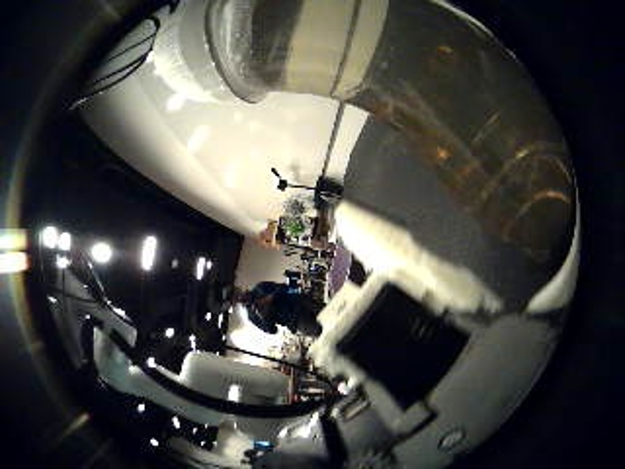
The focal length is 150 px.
Who's closer to the camera, the point at (258, 210) or the point at (262, 278)?
=> point at (258, 210)
Is the camera more than 2 metres away from the point at (254, 321)? Return a boolean.
=> false
Say whether the point at (239, 104) sits closer to the lens than the point at (262, 133) does. Return a boolean.
=> true
The point at (295, 110) vs the point at (329, 184), which is nearer the lens?
=> point at (295, 110)
How much distance lies between the point at (239, 104) and the point at (295, 110), point to point, in m? Just the number.
=> 0.33
In three-dimensional space, how far apart are the point at (254, 321) and the point at (262, 278), in m? Just the number.
=> 4.07
